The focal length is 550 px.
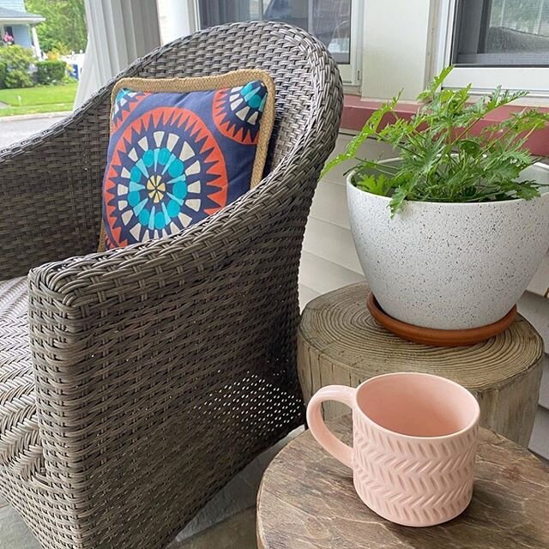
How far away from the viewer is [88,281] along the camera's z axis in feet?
2.14

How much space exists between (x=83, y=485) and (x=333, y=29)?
1.22 m

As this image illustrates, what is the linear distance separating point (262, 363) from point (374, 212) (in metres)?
0.40

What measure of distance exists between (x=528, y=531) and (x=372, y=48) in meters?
1.07

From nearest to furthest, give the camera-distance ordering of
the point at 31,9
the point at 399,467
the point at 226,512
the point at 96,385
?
the point at 399,467
the point at 96,385
the point at 226,512
the point at 31,9

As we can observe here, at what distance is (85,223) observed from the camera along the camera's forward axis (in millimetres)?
1371

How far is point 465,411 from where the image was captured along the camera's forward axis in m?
0.58

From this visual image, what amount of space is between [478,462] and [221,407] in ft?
1.55

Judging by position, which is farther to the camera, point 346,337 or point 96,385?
point 346,337

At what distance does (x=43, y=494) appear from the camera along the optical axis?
79cm

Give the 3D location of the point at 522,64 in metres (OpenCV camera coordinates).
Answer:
(0.48, -0.40, 1.06)

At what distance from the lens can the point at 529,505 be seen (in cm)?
57

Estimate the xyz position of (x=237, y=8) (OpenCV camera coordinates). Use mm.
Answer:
(-119, -850, 1759)

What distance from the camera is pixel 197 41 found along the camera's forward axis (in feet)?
4.29

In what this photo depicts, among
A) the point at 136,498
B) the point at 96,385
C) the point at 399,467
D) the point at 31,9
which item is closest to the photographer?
the point at 399,467

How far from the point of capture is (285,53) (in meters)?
1.15

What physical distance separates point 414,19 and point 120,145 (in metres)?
0.68

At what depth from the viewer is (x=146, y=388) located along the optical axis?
79 cm

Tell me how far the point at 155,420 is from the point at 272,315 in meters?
0.31

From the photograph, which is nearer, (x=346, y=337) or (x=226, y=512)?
(x=346, y=337)

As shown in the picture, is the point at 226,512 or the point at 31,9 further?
the point at 31,9

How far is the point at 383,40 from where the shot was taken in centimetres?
124

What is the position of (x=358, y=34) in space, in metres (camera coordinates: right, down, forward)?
(0.20, -0.58, 1.33)
